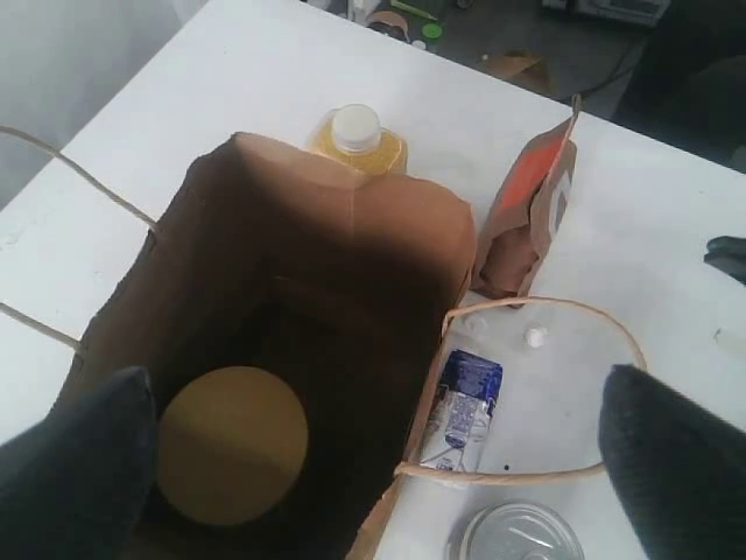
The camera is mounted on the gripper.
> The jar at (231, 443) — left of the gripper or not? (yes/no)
Yes
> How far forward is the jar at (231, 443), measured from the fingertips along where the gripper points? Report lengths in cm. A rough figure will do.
~18 cm
